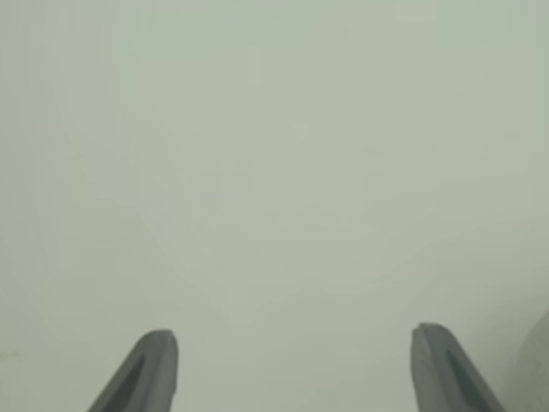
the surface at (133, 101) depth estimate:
57.5 centimeters
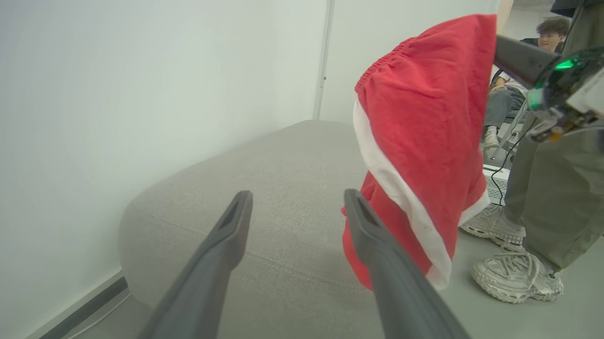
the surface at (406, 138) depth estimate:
16.9 centimeters
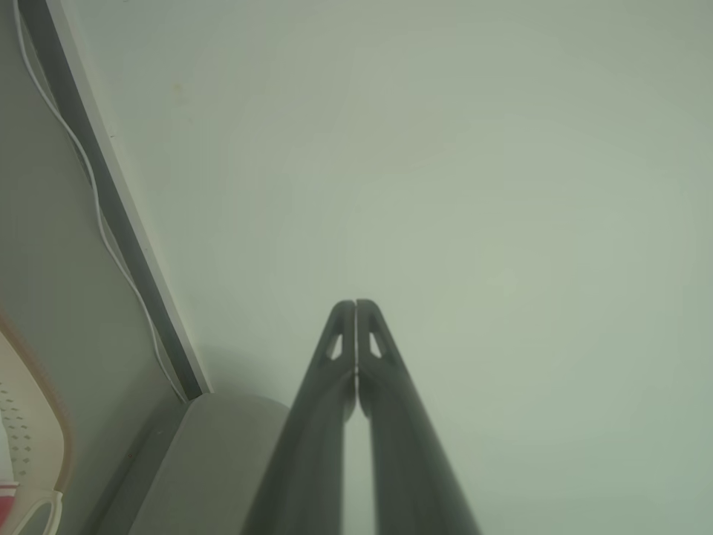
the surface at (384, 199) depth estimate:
65.2 centimeters
